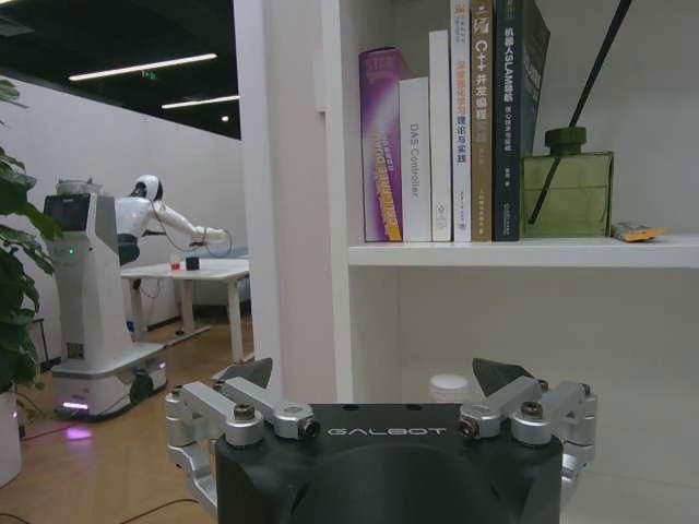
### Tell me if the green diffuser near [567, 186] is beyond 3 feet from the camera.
no

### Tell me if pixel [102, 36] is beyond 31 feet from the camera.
no

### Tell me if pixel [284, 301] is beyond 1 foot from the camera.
yes

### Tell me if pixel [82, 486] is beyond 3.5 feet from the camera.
yes

